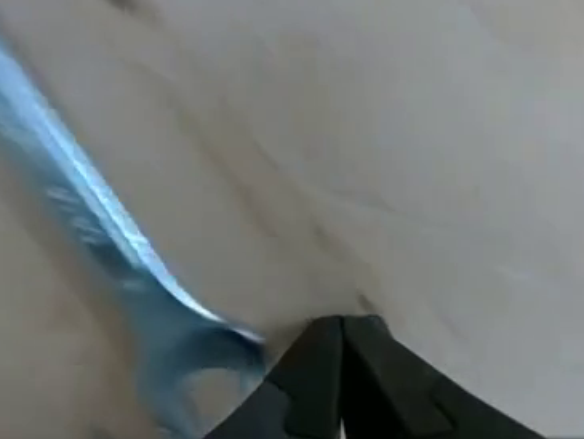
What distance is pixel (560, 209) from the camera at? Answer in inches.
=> 4.1 inches
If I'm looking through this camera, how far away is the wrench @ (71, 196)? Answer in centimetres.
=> 9.8 centimetres
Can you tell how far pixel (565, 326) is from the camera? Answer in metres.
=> 0.110 metres
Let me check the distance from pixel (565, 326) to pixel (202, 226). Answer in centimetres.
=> 8.0 centimetres
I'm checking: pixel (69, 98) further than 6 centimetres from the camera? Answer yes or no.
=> yes
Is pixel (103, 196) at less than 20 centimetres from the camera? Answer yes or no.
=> yes
